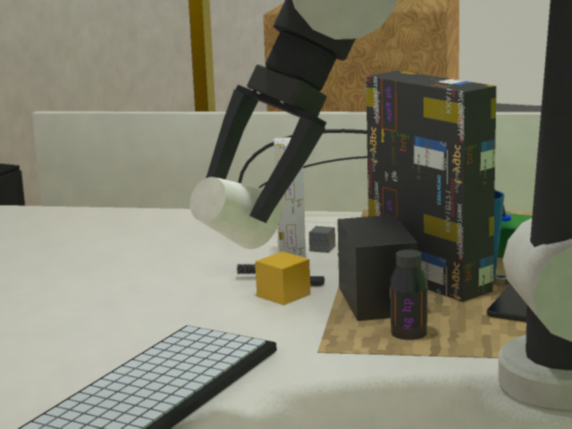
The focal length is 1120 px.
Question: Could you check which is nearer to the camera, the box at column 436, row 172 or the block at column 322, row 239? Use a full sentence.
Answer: Checking the box at column 436, row 172 against the block at column 322, row 239, the one with less depth is the box.

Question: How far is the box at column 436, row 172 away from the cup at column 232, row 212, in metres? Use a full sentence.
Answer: The cup at column 232, row 212 lies at a distance from the box at column 436, row 172 of about 0.44 metres.

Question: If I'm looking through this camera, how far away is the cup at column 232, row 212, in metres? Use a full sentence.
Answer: The range from the camera to the cup at column 232, row 212 is 1.10 metres.

